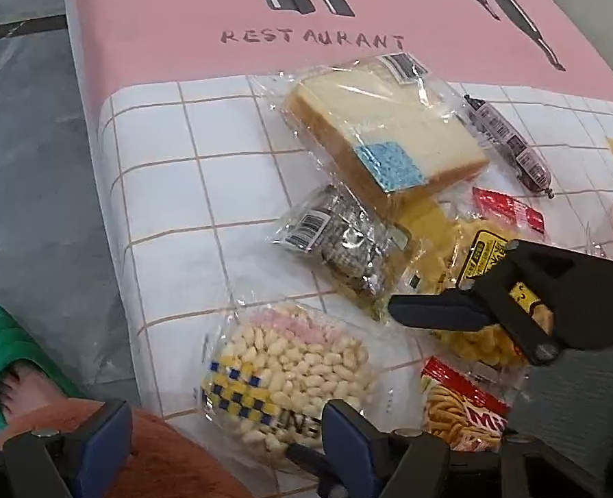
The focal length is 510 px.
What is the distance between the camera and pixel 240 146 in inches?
12.31

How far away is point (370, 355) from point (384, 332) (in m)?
0.016

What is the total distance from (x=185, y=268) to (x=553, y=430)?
19.4 centimetres

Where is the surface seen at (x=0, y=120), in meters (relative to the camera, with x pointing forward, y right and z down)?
(0.743, -0.514, -0.234)

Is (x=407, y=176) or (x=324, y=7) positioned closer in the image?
(x=407, y=176)

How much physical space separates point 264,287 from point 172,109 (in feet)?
0.445

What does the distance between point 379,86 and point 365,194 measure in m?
0.092

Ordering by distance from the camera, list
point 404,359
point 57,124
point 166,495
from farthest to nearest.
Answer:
point 57,124
point 404,359
point 166,495

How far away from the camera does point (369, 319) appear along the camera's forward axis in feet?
0.910

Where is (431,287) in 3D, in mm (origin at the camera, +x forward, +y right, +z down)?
(277, 70, 20)

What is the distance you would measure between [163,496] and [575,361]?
0.499 ft

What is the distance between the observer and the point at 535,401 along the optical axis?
155mm

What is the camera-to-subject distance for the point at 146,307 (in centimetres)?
25.0

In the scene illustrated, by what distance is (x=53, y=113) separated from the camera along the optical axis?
77.8 centimetres

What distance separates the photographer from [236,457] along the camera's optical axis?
0.735 ft

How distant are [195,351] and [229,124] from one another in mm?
152

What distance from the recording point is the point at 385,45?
16.23 inches

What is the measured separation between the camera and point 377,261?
279 millimetres

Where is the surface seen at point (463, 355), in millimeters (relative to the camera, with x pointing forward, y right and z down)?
(263, 86, 55)

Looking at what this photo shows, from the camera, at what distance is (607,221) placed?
388 millimetres

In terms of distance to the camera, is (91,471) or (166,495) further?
(166,495)

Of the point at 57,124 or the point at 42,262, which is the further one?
the point at 57,124

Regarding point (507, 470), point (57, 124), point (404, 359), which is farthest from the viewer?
point (57, 124)
